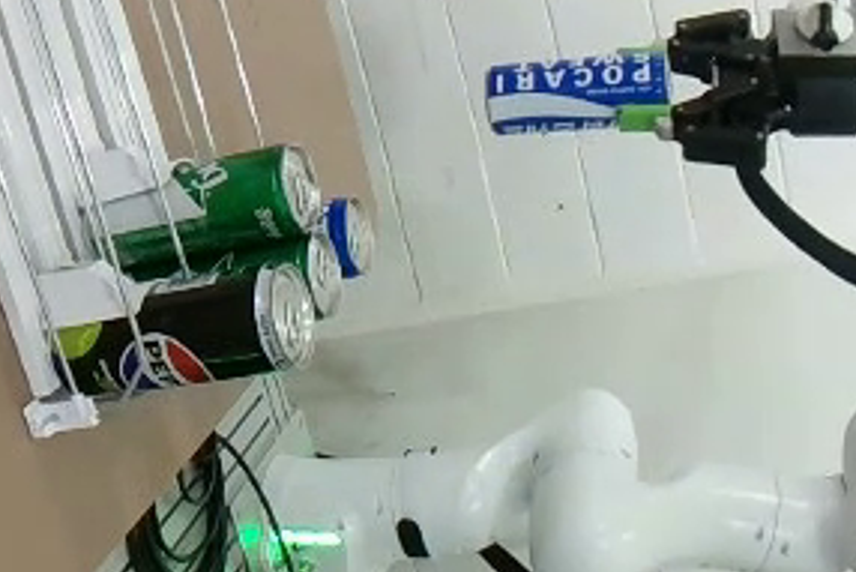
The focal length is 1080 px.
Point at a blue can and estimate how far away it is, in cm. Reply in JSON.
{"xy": [576, 97], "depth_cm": 72.8}
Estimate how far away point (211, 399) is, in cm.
77.4
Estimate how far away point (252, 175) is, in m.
0.579
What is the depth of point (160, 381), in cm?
55.4
